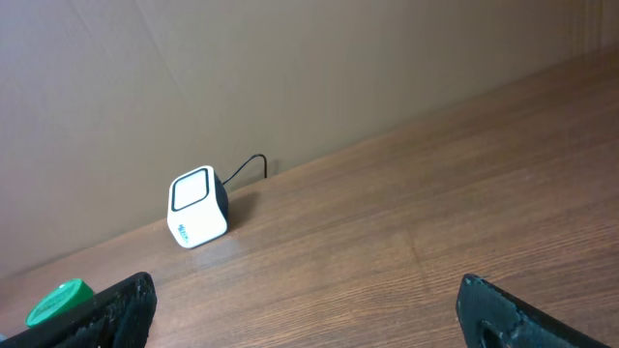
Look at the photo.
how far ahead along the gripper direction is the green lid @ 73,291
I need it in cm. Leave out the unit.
20.8

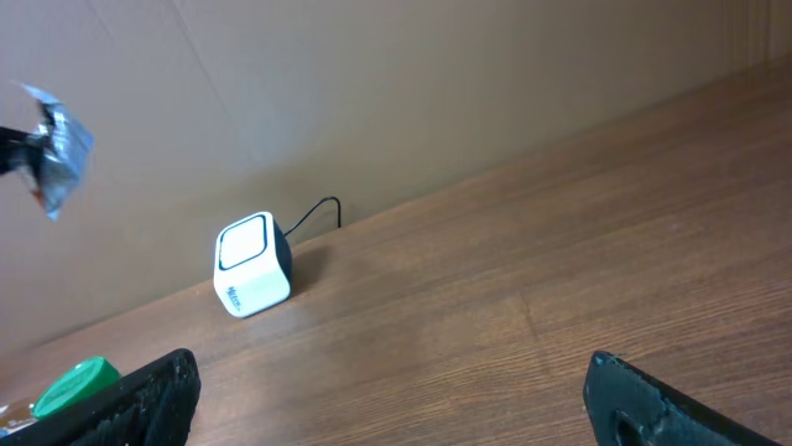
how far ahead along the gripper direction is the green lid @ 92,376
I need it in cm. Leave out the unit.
20.4

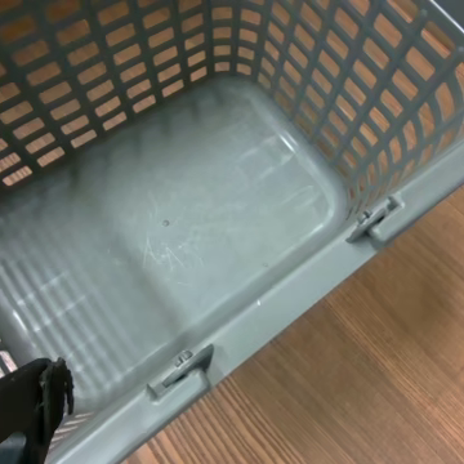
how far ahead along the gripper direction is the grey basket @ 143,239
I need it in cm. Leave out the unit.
30.8

